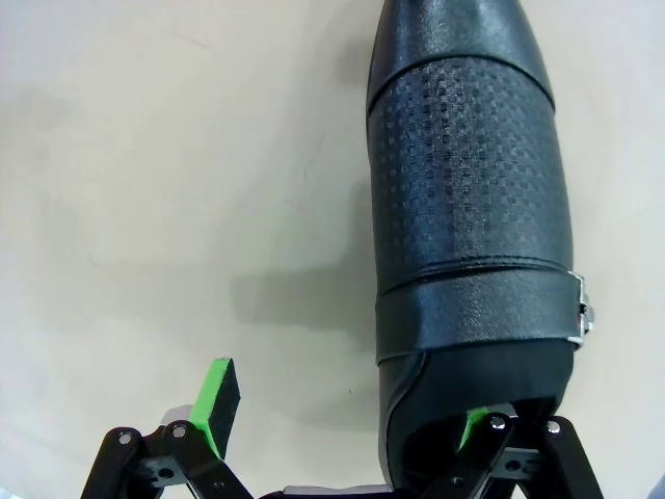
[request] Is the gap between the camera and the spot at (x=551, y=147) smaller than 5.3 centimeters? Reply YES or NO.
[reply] NO
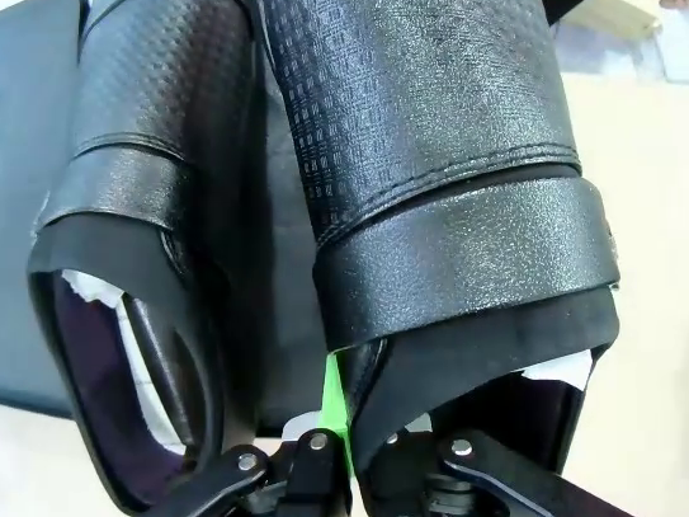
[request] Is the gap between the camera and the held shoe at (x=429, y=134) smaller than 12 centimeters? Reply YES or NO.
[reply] YES
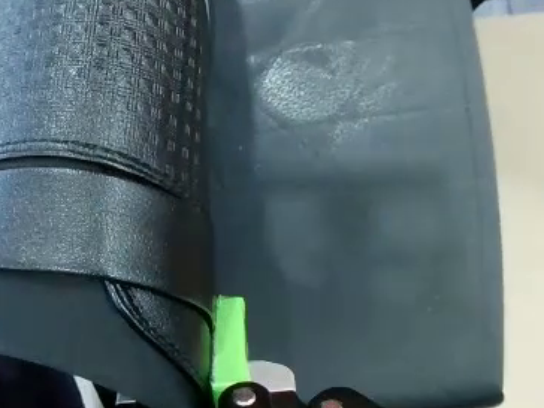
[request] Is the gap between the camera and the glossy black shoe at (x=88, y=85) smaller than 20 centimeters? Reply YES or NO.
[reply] YES
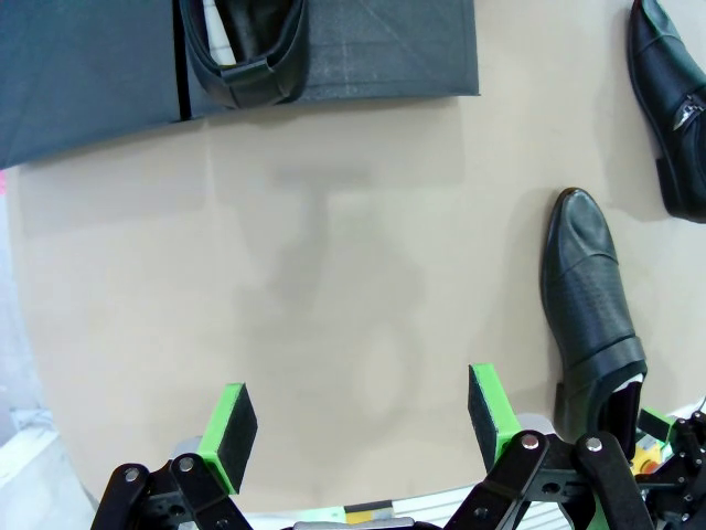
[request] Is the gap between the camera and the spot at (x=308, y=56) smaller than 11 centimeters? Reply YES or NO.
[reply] NO
